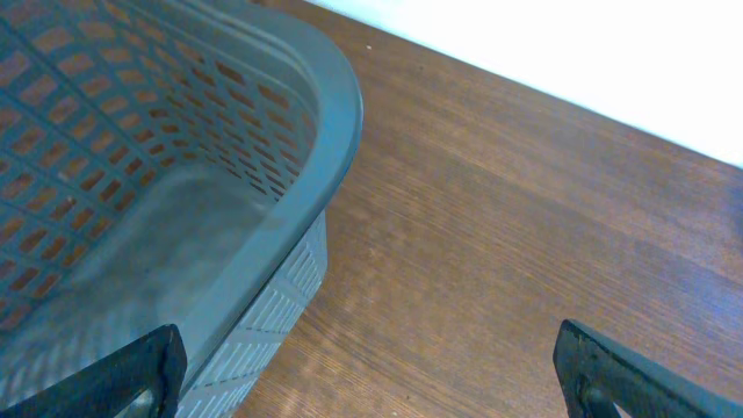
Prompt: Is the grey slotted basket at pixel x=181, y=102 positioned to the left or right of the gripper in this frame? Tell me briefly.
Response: Easy: left.

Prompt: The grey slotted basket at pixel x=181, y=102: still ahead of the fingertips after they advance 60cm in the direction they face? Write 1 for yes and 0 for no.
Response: 0

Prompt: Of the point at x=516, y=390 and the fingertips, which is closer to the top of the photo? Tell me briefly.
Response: The fingertips are nearer the top of the photo than the point at x=516, y=390.

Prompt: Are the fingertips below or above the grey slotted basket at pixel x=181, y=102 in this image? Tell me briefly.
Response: The fingertips appear below the grey slotted basket at pixel x=181, y=102 in the image.

